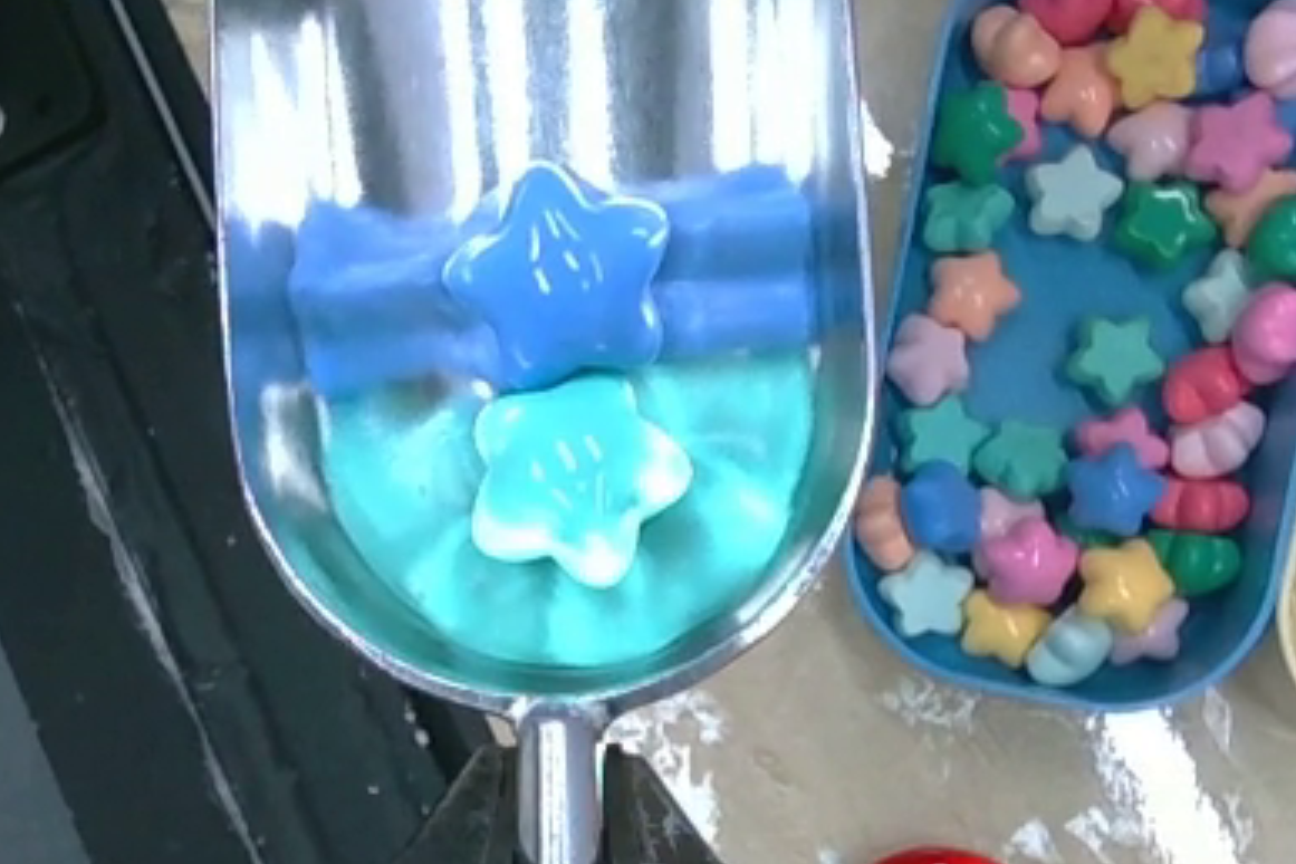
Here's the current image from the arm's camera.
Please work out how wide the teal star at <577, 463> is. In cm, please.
1.9 cm.
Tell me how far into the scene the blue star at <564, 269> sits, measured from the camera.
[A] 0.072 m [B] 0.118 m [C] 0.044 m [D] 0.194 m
[B]
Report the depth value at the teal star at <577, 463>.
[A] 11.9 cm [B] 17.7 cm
[A]
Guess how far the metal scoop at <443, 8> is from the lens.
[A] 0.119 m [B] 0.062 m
[A]
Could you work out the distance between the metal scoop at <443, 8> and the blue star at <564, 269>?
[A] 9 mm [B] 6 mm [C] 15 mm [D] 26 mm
[D]
